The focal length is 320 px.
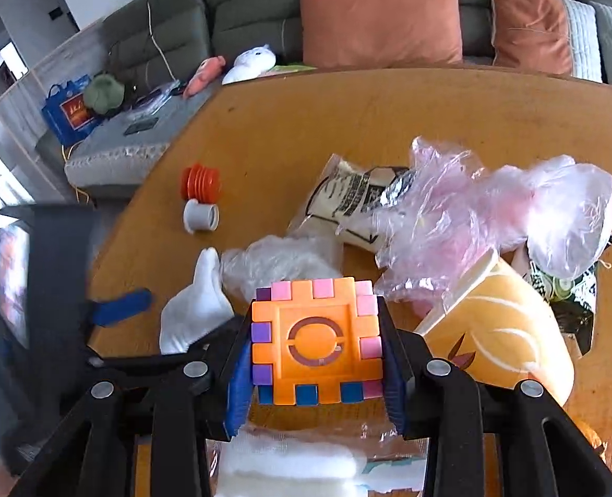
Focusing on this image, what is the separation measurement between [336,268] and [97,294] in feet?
0.842

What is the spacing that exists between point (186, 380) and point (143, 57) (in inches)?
71.08

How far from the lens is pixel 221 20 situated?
1124 mm

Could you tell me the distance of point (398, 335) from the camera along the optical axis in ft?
0.307

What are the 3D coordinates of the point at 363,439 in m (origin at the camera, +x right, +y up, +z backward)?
(0.029, -0.101, -0.145)

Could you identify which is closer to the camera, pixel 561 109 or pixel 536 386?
pixel 536 386

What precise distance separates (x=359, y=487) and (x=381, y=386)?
0.287ft

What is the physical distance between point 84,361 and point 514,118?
0.402 metres

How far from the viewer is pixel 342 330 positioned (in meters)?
0.098

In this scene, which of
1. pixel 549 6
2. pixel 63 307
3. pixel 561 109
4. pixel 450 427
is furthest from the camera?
pixel 549 6

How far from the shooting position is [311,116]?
1.170 feet

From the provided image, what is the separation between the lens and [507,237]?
147 mm

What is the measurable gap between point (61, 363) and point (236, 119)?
38.1 centimetres

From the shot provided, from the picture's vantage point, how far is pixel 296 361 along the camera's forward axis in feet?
0.313

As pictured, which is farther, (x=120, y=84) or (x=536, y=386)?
(x=120, y=84)

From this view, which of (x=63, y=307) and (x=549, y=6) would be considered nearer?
(x=63, y=307)

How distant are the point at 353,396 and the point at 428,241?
0.098 meters

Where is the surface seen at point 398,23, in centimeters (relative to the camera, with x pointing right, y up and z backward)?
(29.0, 71.6, -80.7)

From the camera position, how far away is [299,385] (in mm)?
93

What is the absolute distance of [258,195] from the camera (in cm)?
29.9

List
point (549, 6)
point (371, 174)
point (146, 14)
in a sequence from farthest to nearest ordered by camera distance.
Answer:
point (146, 14) → point (549, 6) → point (371, 174)

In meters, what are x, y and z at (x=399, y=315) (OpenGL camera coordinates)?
(0.060, -0.044, -0.198)

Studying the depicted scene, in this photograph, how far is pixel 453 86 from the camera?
0.329 m
